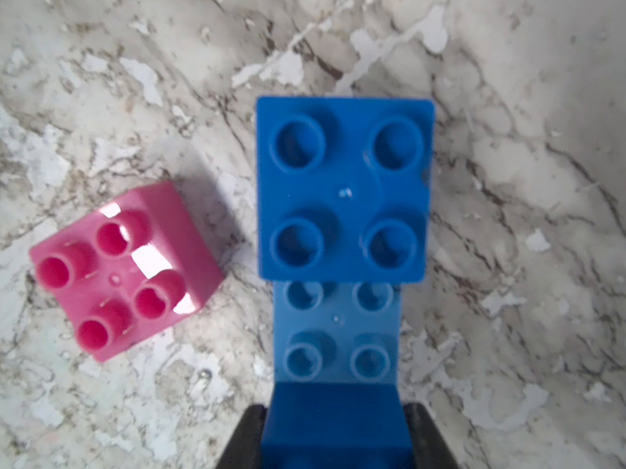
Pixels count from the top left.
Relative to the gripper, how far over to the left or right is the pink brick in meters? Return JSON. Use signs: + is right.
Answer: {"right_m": -0.049}
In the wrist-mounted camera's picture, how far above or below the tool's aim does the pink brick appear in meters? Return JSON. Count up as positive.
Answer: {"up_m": 0.035}
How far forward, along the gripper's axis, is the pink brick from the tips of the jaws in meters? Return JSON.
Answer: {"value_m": 0.014}
